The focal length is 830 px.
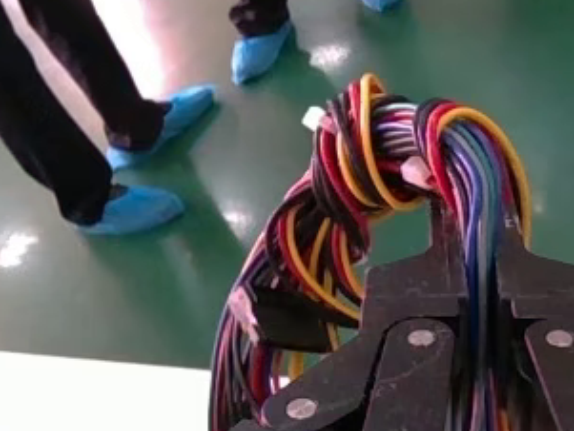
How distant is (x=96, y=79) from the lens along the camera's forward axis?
1.92 metres

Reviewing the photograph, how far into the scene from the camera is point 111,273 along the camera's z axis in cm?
184.7

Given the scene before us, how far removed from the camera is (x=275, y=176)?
6.136 ft

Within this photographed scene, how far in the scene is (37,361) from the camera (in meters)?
0.62

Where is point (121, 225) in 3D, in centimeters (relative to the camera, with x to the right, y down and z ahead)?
(-35.2, 2.3, 188.7)

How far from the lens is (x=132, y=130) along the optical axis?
6.626 ft

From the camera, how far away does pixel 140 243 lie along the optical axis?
1881 mm

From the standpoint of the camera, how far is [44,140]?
172.1cm

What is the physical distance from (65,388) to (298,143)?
1379 millimetres

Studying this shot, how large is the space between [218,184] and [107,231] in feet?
0.86

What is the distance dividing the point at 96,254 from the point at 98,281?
8.9 cm

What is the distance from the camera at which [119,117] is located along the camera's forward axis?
2.00 metres

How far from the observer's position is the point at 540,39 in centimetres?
186.5

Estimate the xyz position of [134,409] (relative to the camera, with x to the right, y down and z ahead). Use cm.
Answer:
(-9.4, 12.3, 54.6)

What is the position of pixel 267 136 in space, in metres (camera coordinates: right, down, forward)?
(-0.039, -0.186, 1.995)
